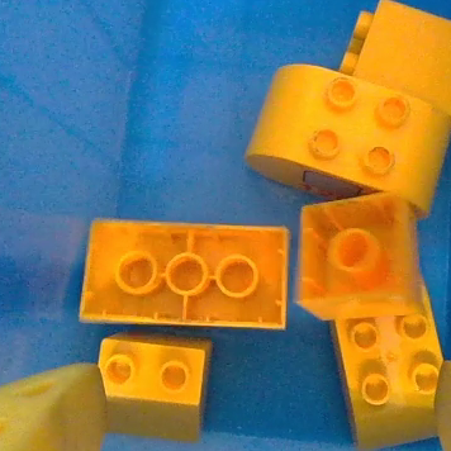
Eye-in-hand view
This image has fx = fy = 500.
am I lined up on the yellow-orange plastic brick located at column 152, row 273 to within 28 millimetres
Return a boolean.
false
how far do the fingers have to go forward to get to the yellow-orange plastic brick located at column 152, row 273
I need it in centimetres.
6.2 centimetres
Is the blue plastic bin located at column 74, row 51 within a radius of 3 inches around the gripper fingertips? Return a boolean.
false
